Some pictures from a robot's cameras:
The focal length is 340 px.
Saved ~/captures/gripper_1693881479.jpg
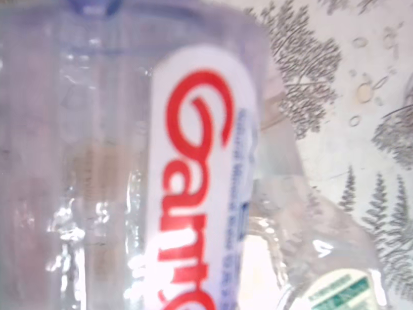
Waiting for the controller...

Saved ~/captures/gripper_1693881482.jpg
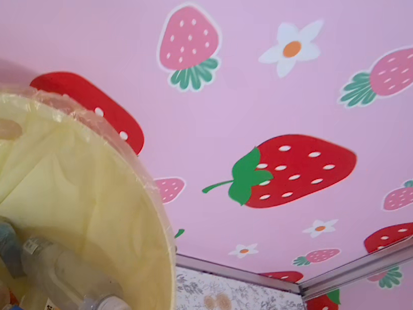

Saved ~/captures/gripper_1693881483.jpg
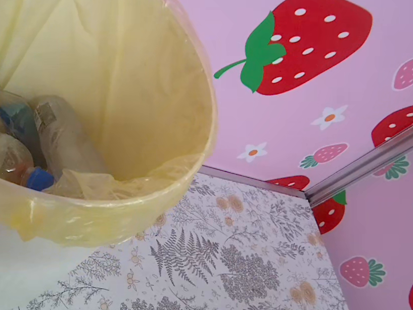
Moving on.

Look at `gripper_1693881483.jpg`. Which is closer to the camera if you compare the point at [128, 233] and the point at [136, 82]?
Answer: The point at [128, 233]
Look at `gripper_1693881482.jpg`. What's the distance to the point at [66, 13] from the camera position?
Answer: 13.4 inches
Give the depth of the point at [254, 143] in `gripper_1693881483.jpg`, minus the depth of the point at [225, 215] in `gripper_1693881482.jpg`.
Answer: 4.9 inches
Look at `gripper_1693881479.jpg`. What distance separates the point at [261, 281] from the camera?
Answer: 4.7 inches
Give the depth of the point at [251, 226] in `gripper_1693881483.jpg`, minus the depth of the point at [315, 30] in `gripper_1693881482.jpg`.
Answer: 12.7 inches
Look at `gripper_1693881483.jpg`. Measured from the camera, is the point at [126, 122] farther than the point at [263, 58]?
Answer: No
